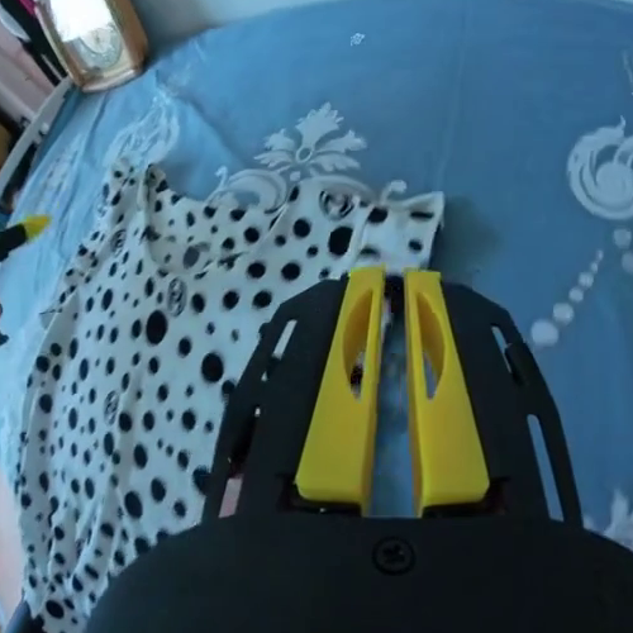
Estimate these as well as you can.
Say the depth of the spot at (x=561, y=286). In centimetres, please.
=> 23.4
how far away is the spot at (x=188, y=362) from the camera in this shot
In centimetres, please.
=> 38.4
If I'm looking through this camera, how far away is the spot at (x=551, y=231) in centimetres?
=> 24.8
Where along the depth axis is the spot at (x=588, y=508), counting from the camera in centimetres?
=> 18.1
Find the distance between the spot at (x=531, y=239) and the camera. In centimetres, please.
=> 25.5
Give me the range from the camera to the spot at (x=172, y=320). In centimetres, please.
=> 41.1
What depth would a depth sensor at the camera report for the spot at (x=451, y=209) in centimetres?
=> 29.7
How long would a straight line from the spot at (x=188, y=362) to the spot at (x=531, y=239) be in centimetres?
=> 36.5
